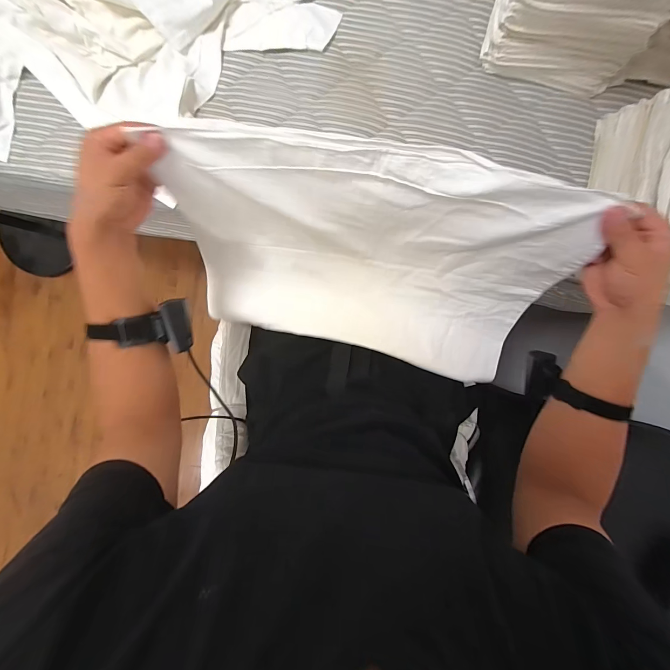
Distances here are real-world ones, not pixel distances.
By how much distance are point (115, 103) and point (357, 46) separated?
397 millimetres

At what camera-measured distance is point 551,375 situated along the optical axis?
0.441 metres

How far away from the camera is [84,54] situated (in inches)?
20.31

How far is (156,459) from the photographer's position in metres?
0.399

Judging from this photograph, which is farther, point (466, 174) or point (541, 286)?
point (541, 286)

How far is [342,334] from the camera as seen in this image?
53.7 centimetres

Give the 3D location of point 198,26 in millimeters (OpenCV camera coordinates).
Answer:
(-213, -483, 492)

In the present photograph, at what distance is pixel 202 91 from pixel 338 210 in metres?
0.316

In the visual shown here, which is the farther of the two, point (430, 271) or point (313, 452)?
point (430, 271)

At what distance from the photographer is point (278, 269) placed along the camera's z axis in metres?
0.526

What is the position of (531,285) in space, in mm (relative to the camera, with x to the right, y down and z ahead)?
(285, -72, 451)

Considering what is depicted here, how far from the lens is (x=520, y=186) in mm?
339

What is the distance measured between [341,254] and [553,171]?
378 millimetres

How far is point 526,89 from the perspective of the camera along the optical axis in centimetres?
50.6

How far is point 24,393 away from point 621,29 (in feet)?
6.348

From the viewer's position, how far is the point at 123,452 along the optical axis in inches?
14.52

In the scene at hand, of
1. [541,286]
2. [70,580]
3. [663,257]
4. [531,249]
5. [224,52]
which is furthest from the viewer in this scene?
[224,52]

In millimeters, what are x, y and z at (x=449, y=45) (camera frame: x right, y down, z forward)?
(190, -478, 513)

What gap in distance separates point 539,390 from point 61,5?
0.907 m

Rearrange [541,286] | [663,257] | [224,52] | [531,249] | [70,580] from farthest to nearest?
[224,52]
[541,286]
[531,249]
[663,257]
[70,580]

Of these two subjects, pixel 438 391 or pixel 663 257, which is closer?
pixel 663 257

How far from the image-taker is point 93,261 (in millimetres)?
359

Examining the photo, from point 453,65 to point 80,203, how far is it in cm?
58.2
